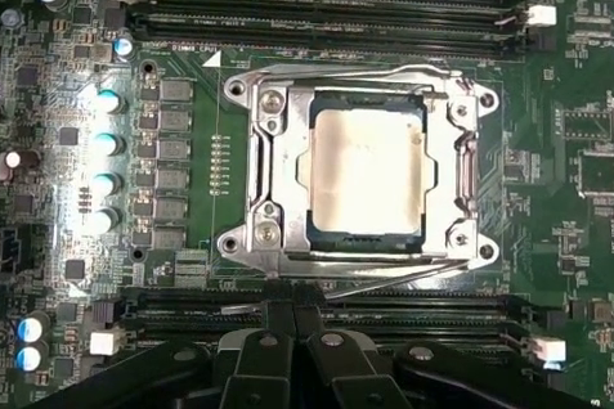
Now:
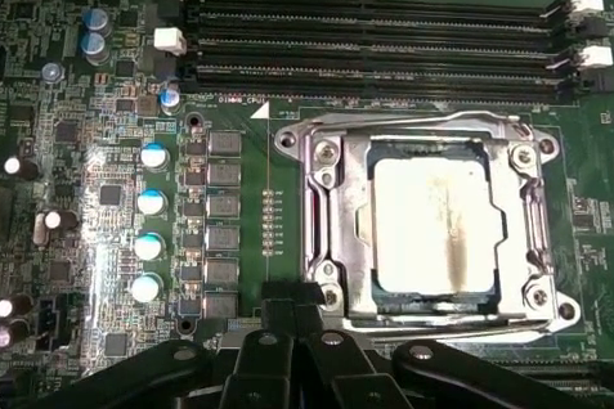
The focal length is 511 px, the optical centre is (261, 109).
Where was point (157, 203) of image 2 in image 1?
[112, 145]
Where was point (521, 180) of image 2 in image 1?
[457, 132]
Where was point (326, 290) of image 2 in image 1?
[264, 227]
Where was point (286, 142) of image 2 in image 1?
[236, 90]
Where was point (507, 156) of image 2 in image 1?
[446, 109]
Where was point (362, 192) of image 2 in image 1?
[303, 140]
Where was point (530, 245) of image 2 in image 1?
[459, 192]
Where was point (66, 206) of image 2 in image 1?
[28, 145]
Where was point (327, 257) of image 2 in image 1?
[268, 198]
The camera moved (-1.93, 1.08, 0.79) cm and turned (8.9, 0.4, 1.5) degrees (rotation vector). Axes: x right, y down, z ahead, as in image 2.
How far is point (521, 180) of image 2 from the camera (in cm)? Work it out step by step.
Same point in image 1: (457, 132)
Lens distortion: small
Without the rotation = (457, 132) rotated by (-8.9, -0.4, -1.5) degrees = (458, 207)
Shift in x = 458 − 521 = -63 px
Pixels from centre = 458 − 261 = 197 px
Depth = (focal length × move right − pixels from centre × move ahead) ÷ shift = (511 × (-1.93) − 197 × 0.79) ÷ (-63) = (-986.23 − 155.63) ÷ (-63) = -1141.86 ÷ (-63) = 18.1 cm
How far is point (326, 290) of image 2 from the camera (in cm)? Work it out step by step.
Same point in image 1: (264, 227)
Lens distortion: small
Without the rotation = (264, 227) rotated by (-8.9, -0.4, -1.5) degrees = (265, 314)
Shift in x = 265 − 326 = -61 px
Pixels from centre = 265 − 261 = 4 px
Depth = (focal length × move right − pixels from centre × move ahead) ÷ shift = (511 × (-1.93) − 4 × 0.79) ÷ (-61) = (-986.23 − 3.16) ÷ (-61) = -989.39 ÷ (-61) = 16.2 cm
